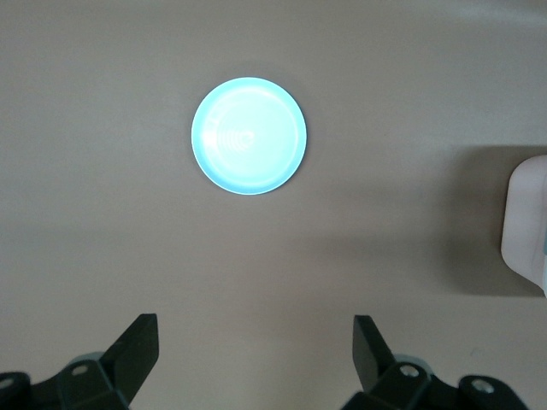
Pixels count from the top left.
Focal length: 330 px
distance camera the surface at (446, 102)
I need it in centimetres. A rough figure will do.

Somewhere near 53 cm.

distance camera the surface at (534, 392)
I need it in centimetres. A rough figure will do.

Somewhere near 60 cm.

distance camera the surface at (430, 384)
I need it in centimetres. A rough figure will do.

Somewhere near 10 cm.

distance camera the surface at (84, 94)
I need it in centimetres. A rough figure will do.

Somewhere near 55 cm.

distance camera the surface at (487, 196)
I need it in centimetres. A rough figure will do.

Somewhere near 55 cm.

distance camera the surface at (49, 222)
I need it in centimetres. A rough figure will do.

Somewhere near 58 cm.

